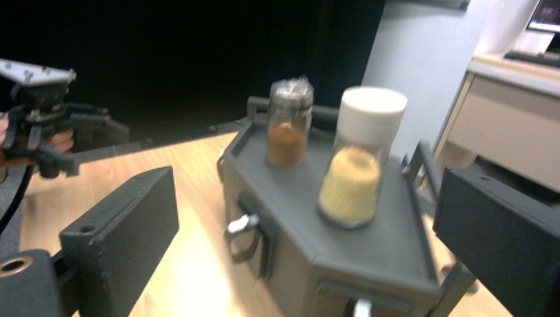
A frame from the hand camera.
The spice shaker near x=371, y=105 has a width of 2.2 inches.
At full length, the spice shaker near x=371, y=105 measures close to 5.9 inches.
